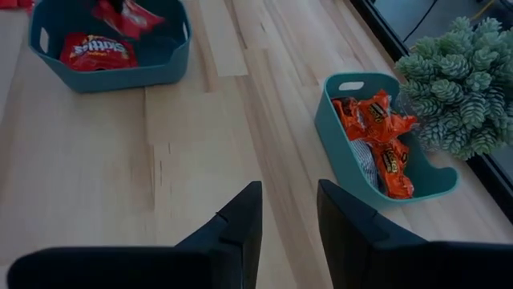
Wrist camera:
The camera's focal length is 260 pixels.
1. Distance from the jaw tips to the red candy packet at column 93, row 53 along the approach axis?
22cm
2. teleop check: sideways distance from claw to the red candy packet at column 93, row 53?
left 20cm
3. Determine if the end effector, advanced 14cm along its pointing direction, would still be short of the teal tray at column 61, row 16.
yes
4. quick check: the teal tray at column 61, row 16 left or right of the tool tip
left
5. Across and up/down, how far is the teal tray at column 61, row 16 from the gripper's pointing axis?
left 24cm and up 9cm
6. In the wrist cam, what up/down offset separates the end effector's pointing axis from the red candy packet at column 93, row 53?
up 5cm
